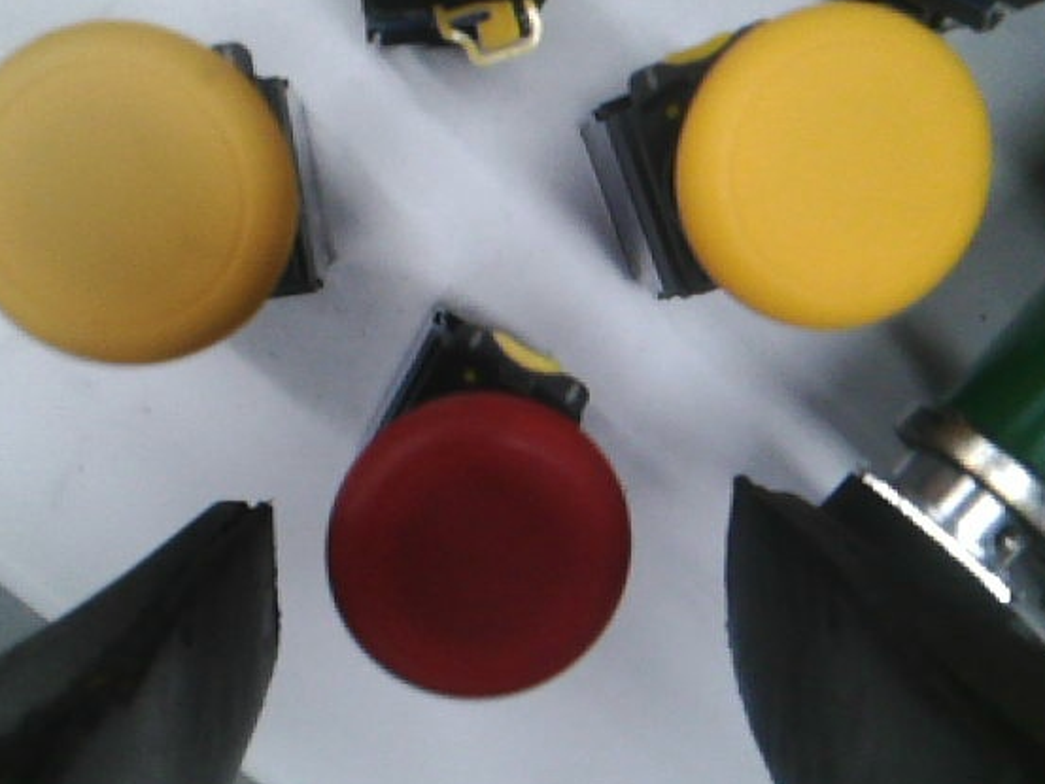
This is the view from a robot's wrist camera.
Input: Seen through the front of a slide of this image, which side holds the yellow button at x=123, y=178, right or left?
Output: left
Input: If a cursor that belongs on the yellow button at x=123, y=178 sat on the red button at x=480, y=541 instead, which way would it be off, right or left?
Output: right
